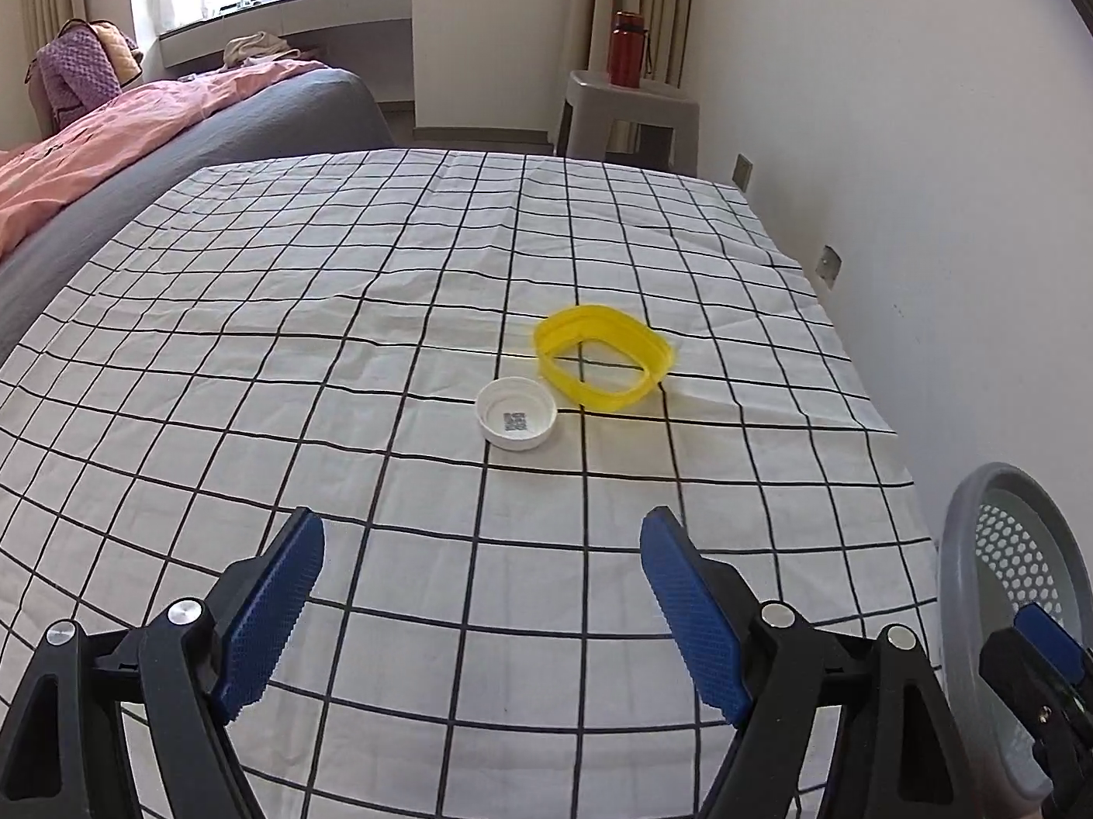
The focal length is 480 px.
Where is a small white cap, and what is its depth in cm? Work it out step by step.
Location: (516, 409)
Edge pixels: (480, 425), (554, 400)
Apparent span = √((554 - 480)² + (425 - 400)²) = 78 px
True span ≈ 4.0 cm
Depth = focal length · true span / apparent span = 480 · 4.0 / 78 = 24.6 cm
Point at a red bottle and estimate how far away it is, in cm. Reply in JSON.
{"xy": [627, 41], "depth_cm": 78.9}
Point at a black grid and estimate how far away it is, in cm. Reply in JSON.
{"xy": [481, 699], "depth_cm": 15.0}
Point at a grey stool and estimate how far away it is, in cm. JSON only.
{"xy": [666, 119], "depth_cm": 83.6}
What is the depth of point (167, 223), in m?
0.404
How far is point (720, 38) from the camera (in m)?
1.024
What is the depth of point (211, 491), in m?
0.205
